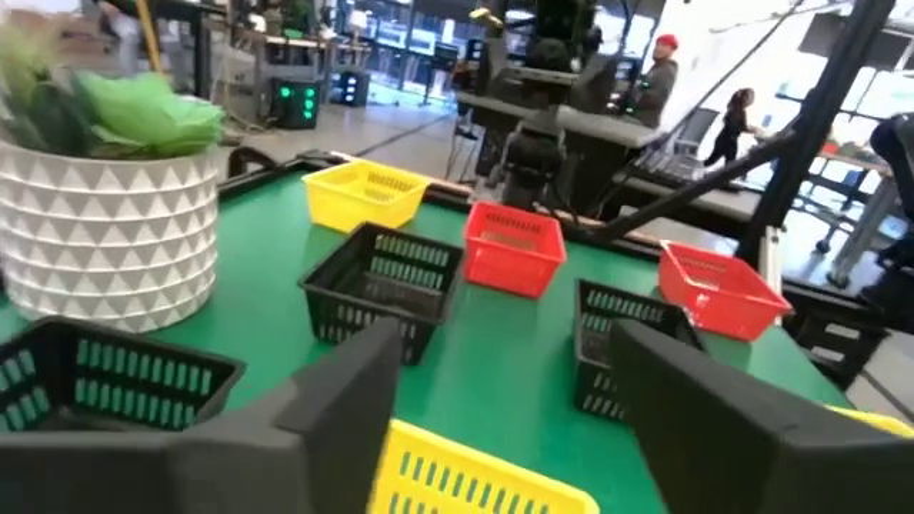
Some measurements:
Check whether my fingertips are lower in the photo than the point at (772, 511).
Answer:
no
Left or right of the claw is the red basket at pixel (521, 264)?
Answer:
right
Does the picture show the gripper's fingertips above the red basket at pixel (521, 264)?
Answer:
no
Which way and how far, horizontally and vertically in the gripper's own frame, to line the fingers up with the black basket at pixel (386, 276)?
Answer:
0.089 m to the left / 0.122 m down
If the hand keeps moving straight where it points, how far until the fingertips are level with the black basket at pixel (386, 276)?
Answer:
0.349 m
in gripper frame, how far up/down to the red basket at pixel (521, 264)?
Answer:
0.119 m down
